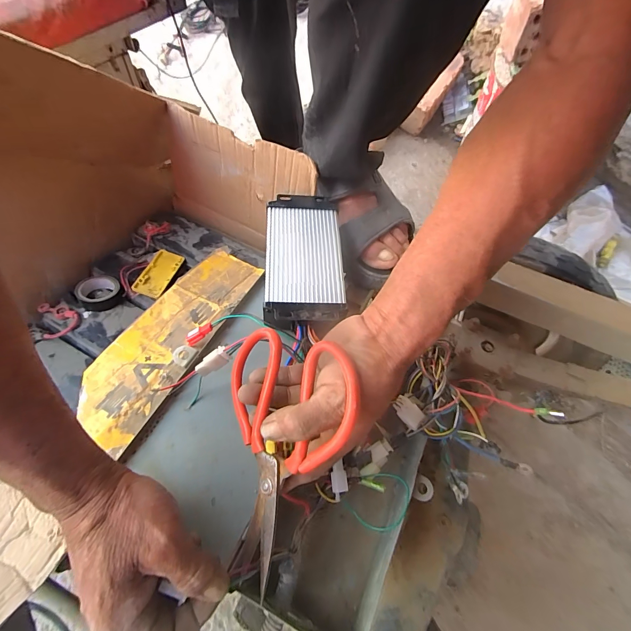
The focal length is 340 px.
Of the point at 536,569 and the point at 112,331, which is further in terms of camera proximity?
the point at 536,569

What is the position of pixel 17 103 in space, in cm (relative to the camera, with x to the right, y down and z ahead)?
(-29.9, -21.3, 34.4)

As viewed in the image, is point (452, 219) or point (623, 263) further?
point (623, 263)

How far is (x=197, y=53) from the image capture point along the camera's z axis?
3.671 feet

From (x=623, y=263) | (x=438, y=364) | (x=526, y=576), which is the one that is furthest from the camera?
(x=623, y=263)

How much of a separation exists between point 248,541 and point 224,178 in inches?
17.36

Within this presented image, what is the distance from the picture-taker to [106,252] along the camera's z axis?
50.7 cm

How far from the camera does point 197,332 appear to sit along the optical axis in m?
0.375

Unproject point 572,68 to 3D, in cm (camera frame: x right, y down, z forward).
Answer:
(15.8, -15.2, 21.0)

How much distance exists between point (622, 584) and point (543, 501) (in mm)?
237

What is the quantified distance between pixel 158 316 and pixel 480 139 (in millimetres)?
373

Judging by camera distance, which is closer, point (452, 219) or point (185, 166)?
point (452, 219)

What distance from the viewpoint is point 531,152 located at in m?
0.225

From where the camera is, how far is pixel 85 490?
0.219 m

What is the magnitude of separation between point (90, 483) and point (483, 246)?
1.007 ft

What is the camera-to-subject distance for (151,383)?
35.3cm

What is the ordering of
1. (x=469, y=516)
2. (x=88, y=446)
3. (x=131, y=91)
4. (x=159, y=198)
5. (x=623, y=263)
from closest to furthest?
(x=88, y=446) < (x=131, y=91) < (x=469, y=516) < (x=159, y=198) < (x=623, y=263)

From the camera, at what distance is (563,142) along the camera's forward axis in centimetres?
22.0

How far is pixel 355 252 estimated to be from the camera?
0.449m

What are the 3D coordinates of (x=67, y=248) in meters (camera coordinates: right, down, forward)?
(-0.327, -0.088, 0.453)

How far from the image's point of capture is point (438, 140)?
44.06 inches

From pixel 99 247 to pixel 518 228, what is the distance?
521mm

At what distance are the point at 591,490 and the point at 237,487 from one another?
974 millimetres
